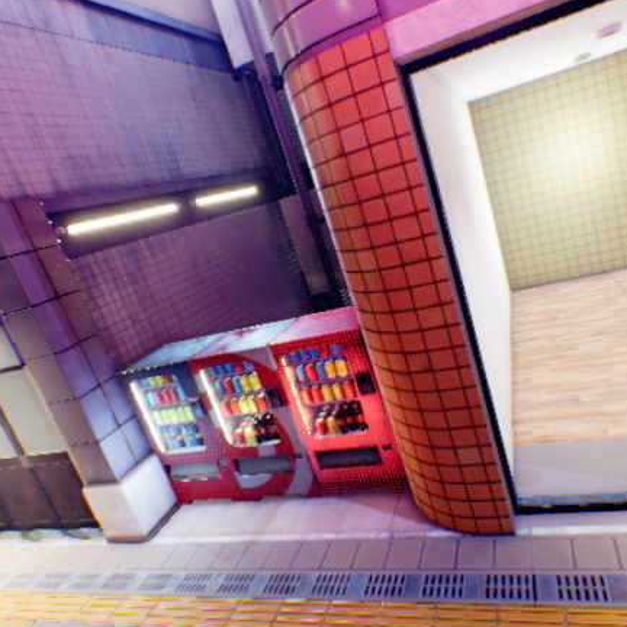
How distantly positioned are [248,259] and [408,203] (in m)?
6.53

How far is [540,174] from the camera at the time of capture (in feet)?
31.3

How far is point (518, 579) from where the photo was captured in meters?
3.81

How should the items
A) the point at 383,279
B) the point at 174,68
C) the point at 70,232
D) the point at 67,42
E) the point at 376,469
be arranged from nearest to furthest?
the point at 383,279, the point at 376,469, the point at 70,232, the point at 67,42, the point at 174,68

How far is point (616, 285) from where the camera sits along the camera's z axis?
8.88 m

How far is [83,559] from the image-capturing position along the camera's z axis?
6490 millimetres

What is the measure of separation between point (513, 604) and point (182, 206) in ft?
23.9

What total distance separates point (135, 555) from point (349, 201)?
16.9 feet

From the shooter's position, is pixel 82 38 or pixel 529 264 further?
pixel 529 264

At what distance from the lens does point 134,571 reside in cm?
587

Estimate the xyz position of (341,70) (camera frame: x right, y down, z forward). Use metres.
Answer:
(0.23, -1.82, 3.40)

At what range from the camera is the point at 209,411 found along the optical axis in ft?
19.7

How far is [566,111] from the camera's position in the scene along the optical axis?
29.3 feet

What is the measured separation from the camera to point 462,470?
166 inches

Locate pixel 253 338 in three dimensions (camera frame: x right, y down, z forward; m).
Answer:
(-0.69, 0.30, 5.80)

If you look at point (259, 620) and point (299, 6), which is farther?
point (259, 620)

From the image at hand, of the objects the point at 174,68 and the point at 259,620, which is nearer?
the point at 259,620

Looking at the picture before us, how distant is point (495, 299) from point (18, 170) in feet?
21.8

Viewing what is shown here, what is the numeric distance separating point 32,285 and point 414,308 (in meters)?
4.39

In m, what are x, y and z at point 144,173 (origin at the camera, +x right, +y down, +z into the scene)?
(-2.60, -2.23, 7.63)

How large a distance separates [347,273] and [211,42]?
8.13 m

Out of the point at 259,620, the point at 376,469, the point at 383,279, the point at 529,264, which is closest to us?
the point at 383,279

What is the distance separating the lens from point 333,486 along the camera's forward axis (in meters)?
5.71
